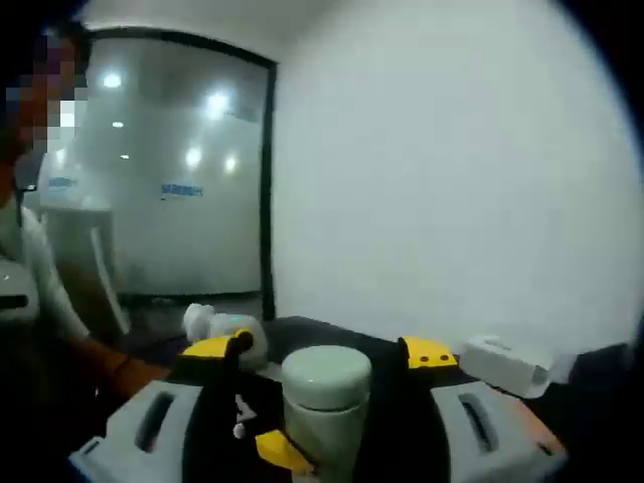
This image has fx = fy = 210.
Taking depth into account, pixel (287, 152) and pixel (294, 164) are 103 millimeters apart.
Out of pixel (167, 317) and pixel (287, 152), closest to the camera is pixel (167, 317).
The distance of pixel (222, 209) from pixel (225, 305) is about 440 millimeters.
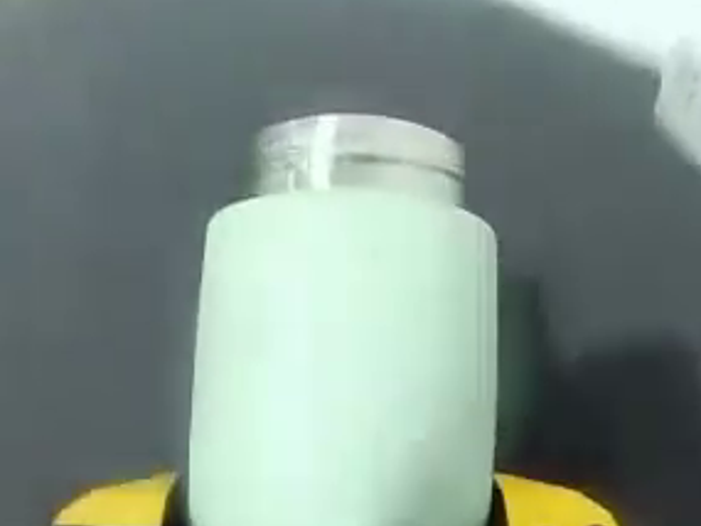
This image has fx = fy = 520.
Taking depth into account, pixel (502, 99) and pixel (6, 455) are 326 millimeters apart.
Out of pixel (293, 428) and pixel (502, 99), closest to the camera is pixel (293, 428).
The distance of pixel (47, 185) from pixel (276, 446) is about 269 millimeters.
